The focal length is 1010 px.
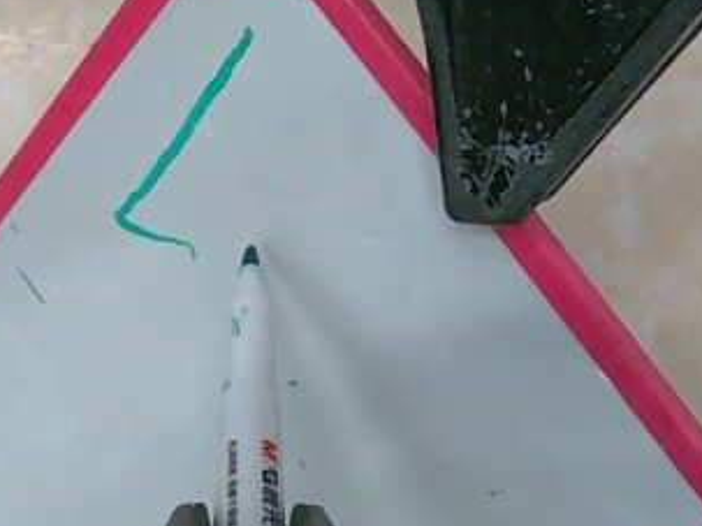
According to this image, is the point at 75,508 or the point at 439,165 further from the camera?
the point at 75,508

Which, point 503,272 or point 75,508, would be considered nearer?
point 503,272

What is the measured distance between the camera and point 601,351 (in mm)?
165

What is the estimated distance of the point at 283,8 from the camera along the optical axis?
6.66 inches

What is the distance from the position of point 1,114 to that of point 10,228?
7.19 inches

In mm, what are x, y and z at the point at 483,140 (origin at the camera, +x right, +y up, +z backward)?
(19, 18, -152)

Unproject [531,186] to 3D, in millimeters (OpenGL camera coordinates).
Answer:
(26, 11, -152)

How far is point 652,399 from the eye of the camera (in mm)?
164

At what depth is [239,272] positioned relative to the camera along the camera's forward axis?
174 millimetres

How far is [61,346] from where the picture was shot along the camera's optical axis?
22.1cm

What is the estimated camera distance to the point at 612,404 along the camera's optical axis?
17.0 cm

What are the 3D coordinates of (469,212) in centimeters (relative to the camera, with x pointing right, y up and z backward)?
(1.8, 0.8, -15.9)

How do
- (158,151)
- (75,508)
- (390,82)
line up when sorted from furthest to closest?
(75,508)
(158,151)
(390,82)

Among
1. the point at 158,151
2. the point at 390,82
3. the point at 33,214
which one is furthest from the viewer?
the point at 33,214

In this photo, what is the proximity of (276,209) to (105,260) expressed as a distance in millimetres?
45

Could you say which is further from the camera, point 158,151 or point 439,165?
point 158,151

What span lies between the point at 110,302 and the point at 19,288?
0.083 feet

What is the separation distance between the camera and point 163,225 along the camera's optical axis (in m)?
0.195

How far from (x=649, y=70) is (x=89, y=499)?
16.5 centimetres

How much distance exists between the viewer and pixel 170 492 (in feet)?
0.727

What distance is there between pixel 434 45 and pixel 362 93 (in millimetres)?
20

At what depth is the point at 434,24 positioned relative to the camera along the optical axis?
0.148m
